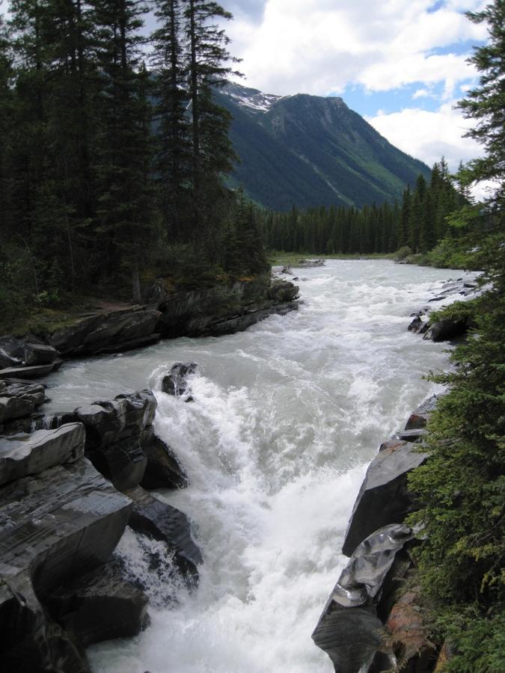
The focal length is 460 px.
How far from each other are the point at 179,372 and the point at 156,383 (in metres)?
1.02

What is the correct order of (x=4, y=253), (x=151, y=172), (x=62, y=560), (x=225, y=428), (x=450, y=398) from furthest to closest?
(x=151, y=172)
(x=4, y=253)
(x=225, y=428)
(x=62, y=560)
(x=450, y=398)

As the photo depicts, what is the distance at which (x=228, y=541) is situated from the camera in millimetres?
11797

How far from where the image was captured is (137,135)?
905 inches

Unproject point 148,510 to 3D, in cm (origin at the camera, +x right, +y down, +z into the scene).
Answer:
(-260, 436, 1142)

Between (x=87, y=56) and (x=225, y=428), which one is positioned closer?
(x=225, y=428)

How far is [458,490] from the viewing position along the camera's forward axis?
6.96 metres

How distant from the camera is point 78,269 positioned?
24.2m

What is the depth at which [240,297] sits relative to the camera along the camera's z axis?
92.6 ft

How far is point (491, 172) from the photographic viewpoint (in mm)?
7379

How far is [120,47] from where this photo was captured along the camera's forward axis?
82.3 feet

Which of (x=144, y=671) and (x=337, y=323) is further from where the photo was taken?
(x=337, y=323)

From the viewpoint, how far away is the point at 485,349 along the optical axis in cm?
720

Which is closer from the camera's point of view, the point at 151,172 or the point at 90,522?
the point at 90,522

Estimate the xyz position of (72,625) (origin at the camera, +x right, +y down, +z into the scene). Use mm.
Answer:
(-3375, 5413, 8539)

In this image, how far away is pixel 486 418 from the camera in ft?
23.1

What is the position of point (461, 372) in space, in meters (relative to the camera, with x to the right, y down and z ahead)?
(3.67, 0.64, 7.99)

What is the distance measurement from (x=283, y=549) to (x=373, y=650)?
14.3ft

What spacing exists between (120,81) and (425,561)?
81.6ft

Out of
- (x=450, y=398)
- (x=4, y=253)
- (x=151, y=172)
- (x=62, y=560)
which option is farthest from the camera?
(x=151, y=172)

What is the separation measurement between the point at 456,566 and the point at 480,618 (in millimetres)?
743

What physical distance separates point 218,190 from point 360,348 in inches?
528

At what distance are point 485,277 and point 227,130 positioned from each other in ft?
80.8
